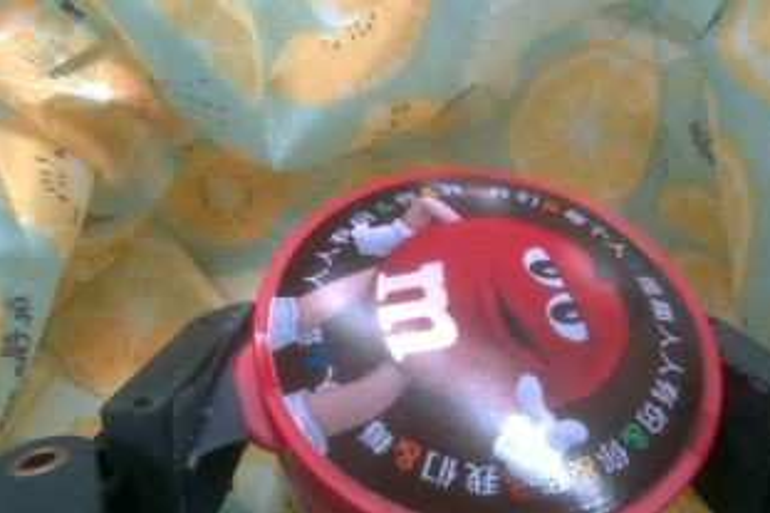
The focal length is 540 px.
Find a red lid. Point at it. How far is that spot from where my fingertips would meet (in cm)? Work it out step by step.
Where the fingertips would meet: at (442, 338), depth ~ 11.2 cm
Red lid: at (486, 358), depth ~ 7.0 cm
Ahead = object depth - fingertip depth = 7.0 - 11.2 = -4.2 cm
Right of the fingertips ~ 0.2 cm
Down from the fingertips ~ -0.1 cm
Distance = sqrt(ahead**2 + right**2 + down**2) = sqrt((-4.2)**2 + 0.2**2 + (-0.1)**2) = 4.2 cm
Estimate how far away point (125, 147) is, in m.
0.126
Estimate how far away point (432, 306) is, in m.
0.075
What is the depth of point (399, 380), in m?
0.068
